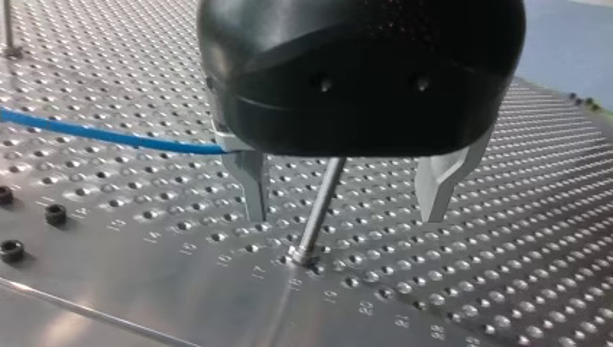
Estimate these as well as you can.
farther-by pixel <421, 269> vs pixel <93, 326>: 89 millimetres
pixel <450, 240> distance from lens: 307 millimetres
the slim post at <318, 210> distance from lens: 234 millimetres
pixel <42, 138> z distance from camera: 278 millimetres
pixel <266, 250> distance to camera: 249 millimetres
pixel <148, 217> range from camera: 245 millimetres
